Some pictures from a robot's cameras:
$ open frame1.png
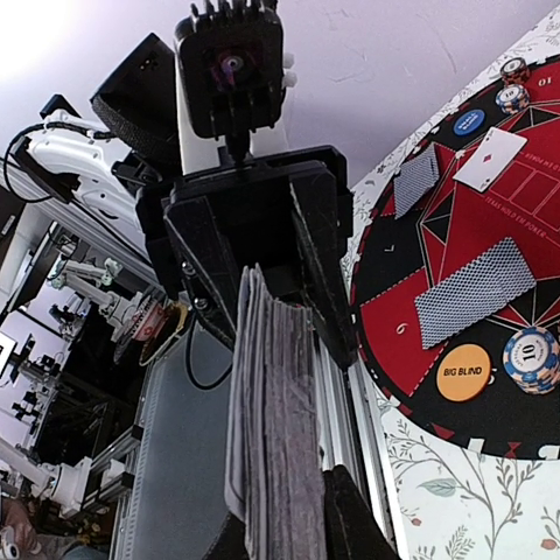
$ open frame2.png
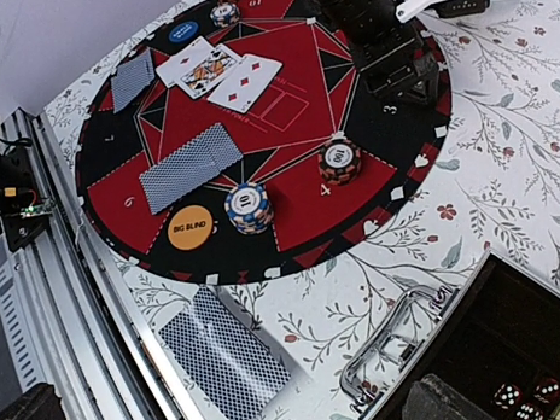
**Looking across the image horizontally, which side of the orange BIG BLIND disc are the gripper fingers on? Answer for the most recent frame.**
right

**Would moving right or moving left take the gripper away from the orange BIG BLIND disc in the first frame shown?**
left

